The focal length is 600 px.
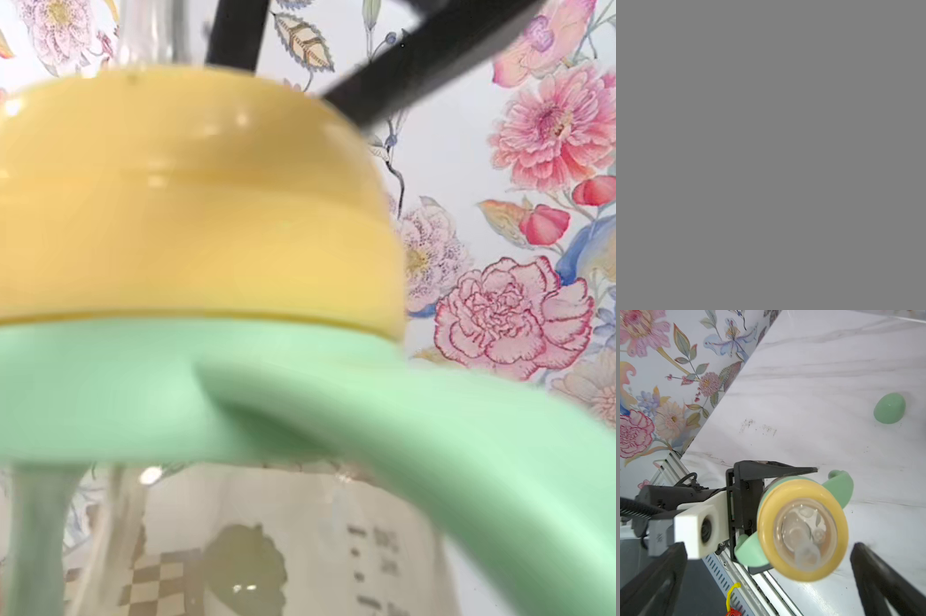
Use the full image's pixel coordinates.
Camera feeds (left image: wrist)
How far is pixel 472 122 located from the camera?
69.4 centimetres

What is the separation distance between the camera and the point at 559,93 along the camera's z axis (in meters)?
0.65

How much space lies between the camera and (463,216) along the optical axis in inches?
28.25

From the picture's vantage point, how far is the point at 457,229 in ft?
2.37

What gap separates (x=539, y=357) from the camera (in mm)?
713

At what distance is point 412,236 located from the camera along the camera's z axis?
74.7cm

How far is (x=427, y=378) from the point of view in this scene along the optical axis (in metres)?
0.05

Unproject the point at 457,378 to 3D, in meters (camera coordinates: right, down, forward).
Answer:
(0.011, 0.005, 0.053)

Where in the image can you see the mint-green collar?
(63, 398)

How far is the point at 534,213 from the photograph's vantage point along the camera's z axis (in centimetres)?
68.6
